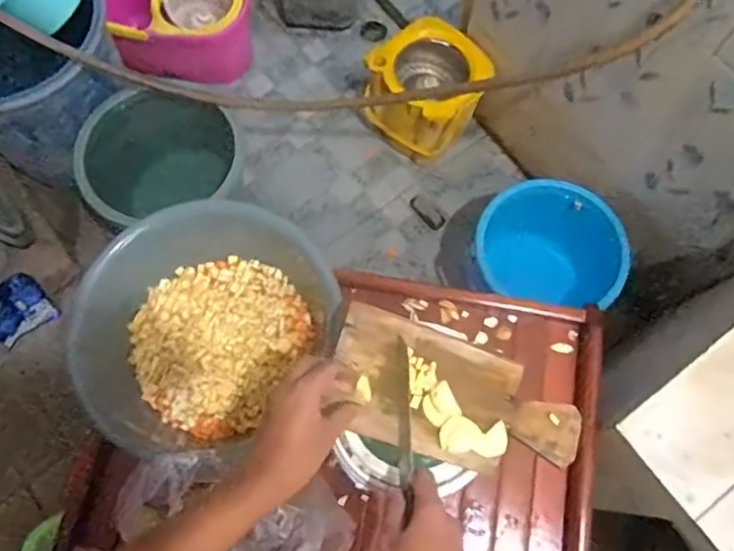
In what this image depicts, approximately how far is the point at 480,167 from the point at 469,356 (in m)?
1.027

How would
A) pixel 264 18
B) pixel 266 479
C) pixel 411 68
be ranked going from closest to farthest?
pixel 266 479
pixel 411 68
pixel 264 18

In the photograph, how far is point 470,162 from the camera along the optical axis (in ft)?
5.137

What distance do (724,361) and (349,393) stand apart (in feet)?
1.547

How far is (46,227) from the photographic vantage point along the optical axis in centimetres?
139.1

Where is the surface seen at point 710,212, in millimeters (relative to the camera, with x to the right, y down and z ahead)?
(595, -110, 1040)

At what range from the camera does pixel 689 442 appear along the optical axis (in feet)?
2.319

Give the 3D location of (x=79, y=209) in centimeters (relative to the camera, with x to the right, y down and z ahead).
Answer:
(-67.8, -15.5, 141.2)

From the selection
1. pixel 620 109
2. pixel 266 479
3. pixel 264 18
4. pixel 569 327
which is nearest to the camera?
pixel 266 479

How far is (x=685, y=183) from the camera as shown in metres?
1.062

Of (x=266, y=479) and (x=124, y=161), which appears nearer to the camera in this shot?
(x=266, y=479)

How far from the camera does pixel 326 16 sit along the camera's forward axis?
1.610 meters

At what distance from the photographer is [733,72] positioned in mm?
875

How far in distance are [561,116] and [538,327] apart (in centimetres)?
63.0

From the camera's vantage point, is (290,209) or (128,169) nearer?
(128,169)

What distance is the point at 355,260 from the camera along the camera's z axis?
150.9cm

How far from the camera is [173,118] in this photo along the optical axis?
1.300 metres

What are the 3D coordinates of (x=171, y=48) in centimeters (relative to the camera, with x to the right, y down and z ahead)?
(-49.5, -57.6, 152.2)

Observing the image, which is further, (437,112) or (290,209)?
(290,209)

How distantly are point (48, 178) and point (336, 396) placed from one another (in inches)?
42.35

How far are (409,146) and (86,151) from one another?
74.2 cm

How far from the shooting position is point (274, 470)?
0.495 meters

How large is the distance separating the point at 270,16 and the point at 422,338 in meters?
1.291
